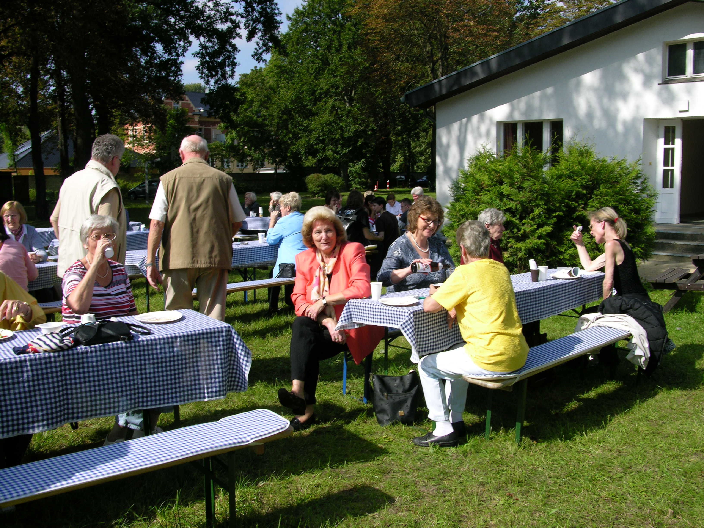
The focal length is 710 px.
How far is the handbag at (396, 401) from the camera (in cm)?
430.2
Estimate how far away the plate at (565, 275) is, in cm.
521.3
